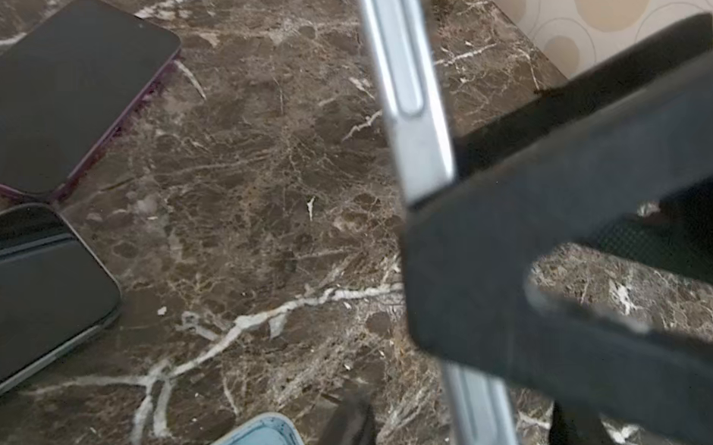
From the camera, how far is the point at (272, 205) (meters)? 0.341 meters
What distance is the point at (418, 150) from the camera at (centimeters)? 6.2 centimeters
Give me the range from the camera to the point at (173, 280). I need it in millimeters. 296 millimeters
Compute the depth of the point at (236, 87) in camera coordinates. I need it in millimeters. 385 millimeters
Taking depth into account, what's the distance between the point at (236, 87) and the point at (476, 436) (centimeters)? 35.0 centimeters
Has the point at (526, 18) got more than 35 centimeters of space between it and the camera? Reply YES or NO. YES
